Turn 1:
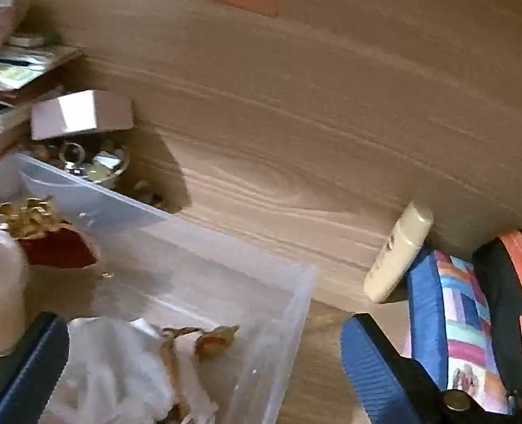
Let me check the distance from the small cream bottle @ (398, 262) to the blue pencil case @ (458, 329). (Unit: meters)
0.089

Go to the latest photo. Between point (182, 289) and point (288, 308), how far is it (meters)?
0.089

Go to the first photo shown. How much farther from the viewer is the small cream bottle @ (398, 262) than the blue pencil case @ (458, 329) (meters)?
0.071

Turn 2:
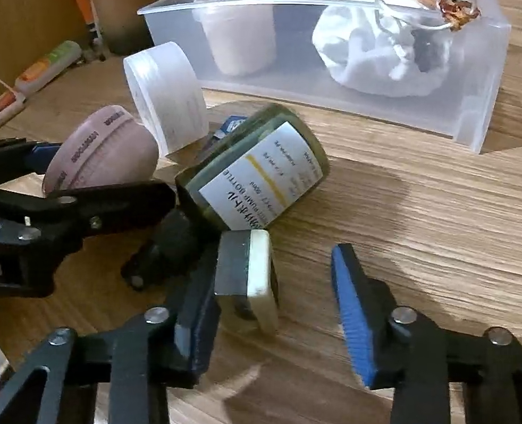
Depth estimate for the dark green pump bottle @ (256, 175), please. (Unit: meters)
0.121

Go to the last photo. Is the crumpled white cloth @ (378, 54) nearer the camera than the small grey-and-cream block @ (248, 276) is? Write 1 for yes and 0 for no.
0

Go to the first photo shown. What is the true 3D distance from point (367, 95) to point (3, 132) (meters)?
0.317

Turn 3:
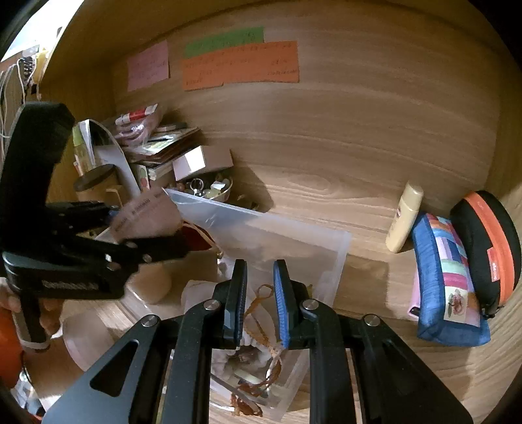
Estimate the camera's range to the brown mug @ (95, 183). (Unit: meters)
0.248

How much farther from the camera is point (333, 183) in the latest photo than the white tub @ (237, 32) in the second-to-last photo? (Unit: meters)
0.095

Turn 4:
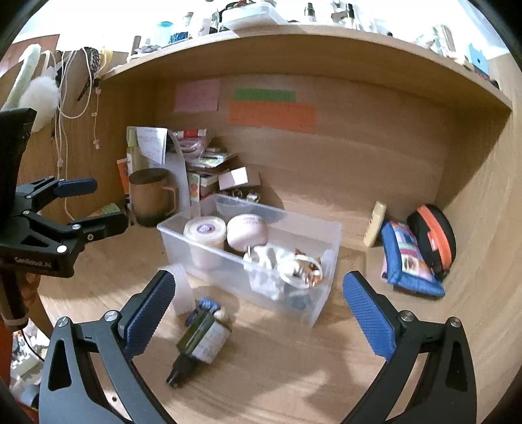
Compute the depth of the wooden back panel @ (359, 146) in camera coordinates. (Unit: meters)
0.367

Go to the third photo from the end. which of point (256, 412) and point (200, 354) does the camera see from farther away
point (256, 412)

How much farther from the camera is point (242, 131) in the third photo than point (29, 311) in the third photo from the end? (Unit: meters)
0.164

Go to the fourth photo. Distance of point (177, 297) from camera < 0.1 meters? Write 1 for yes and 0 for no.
0

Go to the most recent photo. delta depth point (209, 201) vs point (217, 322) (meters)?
0.217

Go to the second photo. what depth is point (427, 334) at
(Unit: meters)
0.068

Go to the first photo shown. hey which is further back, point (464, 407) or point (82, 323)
point (82, 323)

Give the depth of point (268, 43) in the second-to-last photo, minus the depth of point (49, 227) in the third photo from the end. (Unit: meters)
0.110

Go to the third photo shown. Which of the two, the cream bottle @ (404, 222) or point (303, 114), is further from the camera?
point (303, 114)

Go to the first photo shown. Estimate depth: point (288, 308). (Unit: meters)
0.278

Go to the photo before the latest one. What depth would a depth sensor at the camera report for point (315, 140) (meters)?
0.261

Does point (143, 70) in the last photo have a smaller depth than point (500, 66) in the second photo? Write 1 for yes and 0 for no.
0

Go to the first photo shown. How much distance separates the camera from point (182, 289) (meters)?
0.308

